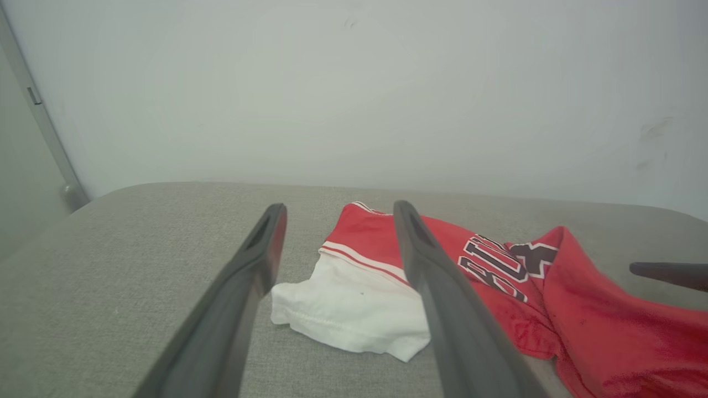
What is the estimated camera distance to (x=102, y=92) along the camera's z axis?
553 mm

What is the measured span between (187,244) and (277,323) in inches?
6.43

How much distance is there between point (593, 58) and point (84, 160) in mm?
1170

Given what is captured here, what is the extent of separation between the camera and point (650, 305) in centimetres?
16.7

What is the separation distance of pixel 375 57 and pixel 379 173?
0.820ft

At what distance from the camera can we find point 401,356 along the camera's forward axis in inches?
8.26

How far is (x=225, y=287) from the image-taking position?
0.068 metres

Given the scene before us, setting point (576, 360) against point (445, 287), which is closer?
point (445, 287)

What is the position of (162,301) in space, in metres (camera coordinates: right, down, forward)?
(-0.174, 0.102, 0.242)

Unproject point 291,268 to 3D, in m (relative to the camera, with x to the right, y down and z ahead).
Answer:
(-0.064, 0.082, 0.285)

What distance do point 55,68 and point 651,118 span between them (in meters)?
1.327

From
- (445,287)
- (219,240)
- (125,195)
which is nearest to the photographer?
(445,287)

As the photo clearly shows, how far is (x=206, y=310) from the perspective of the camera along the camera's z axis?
6.2 cm

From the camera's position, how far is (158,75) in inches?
21.23

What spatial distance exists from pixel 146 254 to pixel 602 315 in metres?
0.425

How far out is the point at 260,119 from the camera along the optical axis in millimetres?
584

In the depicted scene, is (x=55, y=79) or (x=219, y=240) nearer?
(x=219, y=240)

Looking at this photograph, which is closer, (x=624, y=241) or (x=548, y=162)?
(x=624, y=241)

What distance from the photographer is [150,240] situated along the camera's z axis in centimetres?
31.5

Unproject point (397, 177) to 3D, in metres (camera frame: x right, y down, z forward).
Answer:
(0.109, -0.031, 0.650)

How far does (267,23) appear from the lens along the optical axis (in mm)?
499

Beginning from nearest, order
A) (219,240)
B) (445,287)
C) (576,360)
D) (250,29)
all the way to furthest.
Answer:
(445,287) < (576,360) < (219,240) < (250,29)

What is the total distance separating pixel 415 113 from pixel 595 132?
43.2cm
